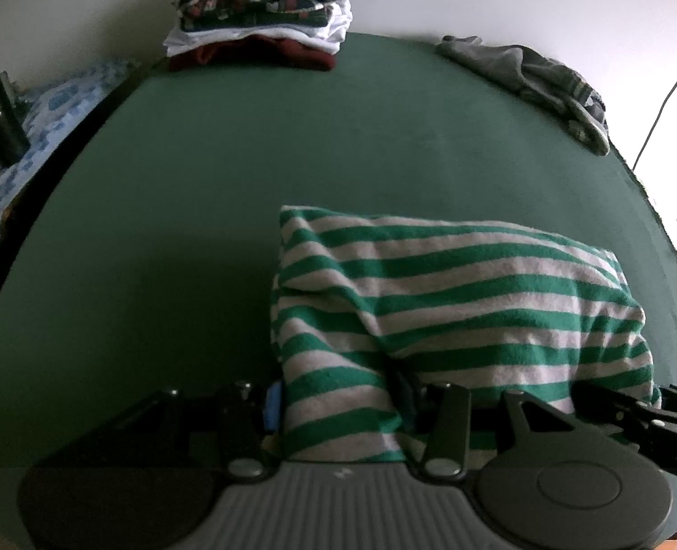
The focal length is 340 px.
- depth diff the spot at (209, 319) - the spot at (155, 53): -0.348 m
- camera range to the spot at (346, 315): 0.141 m
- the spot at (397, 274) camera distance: 0.154 m
